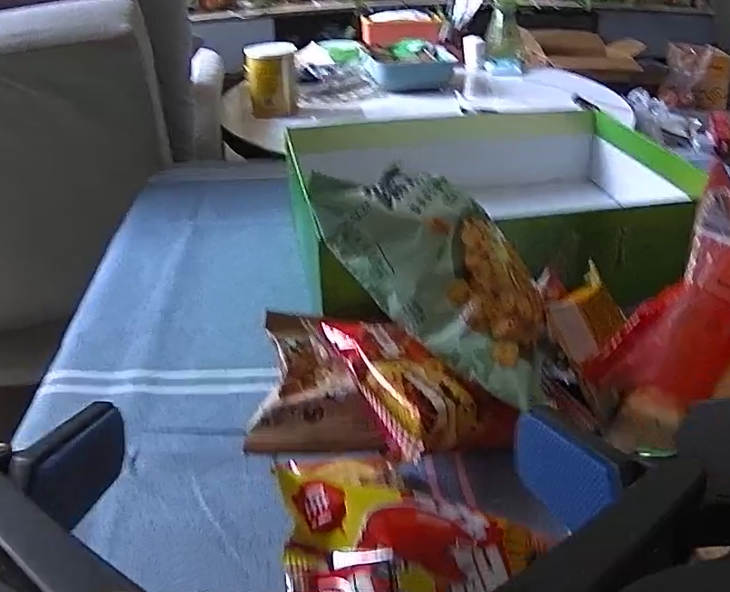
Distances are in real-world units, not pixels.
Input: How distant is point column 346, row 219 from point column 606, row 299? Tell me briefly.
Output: Just about 5.7 inches.
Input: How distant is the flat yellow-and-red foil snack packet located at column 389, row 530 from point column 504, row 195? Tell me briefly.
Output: Just about 16.2 inches.
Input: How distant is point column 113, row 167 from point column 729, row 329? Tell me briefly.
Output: Just about 24.1 inches.
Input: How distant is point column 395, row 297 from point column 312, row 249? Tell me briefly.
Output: Just about 4.5 inches.
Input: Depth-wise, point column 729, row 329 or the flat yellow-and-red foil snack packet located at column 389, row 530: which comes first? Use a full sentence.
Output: It looks like the flat yellow-and-red foil snack packet located at column 389, row 530 is nearer.
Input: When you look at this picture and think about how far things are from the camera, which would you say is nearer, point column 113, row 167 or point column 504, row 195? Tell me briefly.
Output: That's point column 504, row 195.
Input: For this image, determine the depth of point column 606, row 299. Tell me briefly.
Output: The depth is 13.0 inches.
